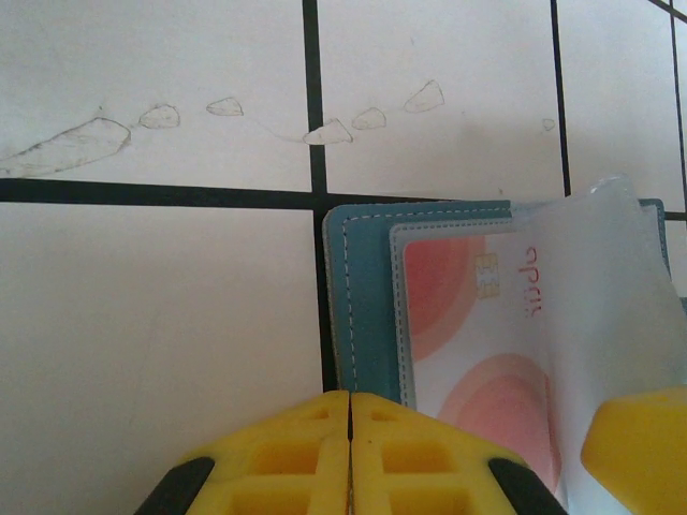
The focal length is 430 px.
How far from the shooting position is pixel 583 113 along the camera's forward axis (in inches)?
6.19

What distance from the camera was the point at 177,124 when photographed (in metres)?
0.08

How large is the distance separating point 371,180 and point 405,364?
4.4cm

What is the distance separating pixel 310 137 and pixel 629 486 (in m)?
0.10

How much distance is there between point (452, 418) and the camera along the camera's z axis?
0.10 metres

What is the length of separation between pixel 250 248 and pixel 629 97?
179 mm

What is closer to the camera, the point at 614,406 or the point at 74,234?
the point at 74,234

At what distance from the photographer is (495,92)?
0.429ft

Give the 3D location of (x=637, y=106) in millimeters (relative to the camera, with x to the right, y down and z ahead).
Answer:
(126, -66, 180)

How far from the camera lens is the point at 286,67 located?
9.4cm

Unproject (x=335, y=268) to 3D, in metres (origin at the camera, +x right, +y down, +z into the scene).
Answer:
(-0.001, 0.002, 0.093)

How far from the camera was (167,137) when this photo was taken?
0.08 m

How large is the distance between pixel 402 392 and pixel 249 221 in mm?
50

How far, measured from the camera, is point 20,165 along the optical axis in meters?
0.07

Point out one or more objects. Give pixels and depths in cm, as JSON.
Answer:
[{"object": "teal card holder", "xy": [365, 291], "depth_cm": 9.4}, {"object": "pink-marked card", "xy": [472, 322], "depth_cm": 10.7}]

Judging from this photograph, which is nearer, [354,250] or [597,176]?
[354,250]

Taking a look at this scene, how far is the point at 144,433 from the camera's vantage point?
7.5cm
